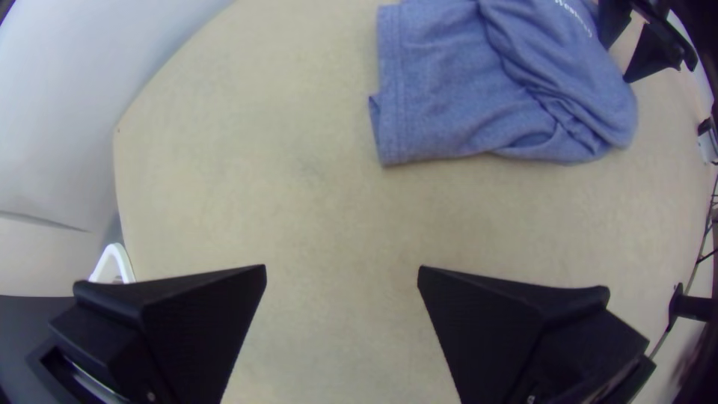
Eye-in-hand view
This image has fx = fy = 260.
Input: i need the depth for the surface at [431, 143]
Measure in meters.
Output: 0.175 meters
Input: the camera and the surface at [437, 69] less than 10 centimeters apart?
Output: no
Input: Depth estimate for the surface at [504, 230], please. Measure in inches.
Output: 6.5 inches
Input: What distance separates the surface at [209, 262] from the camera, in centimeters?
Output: 22.8 centimeters
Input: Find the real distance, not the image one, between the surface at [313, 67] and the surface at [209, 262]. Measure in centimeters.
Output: 21.8 centimeters
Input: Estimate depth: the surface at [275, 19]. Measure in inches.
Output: 10.2 inches
